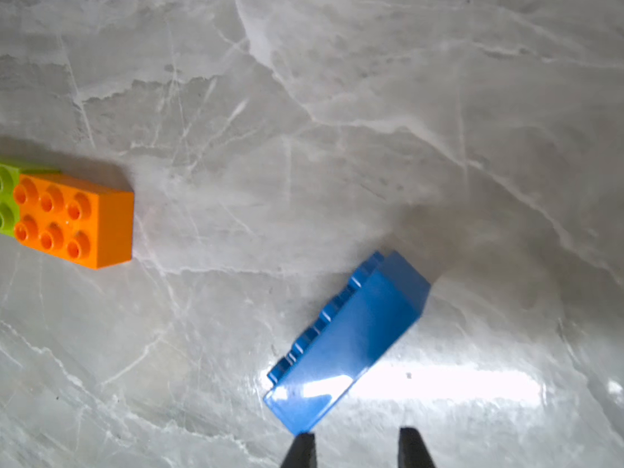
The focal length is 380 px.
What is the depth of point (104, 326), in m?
0.198
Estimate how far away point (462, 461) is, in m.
0.149
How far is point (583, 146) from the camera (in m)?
0.121
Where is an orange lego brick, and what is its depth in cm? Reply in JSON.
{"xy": [74, 221], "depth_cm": 16.3}
